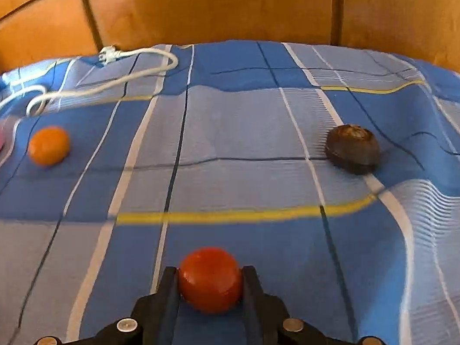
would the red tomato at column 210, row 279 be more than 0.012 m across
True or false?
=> True
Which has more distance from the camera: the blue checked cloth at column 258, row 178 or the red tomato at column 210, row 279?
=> blue checked cloth
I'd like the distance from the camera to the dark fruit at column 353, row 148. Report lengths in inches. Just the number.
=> 6.2
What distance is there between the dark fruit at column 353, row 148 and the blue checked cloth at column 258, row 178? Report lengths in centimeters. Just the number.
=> 6.8
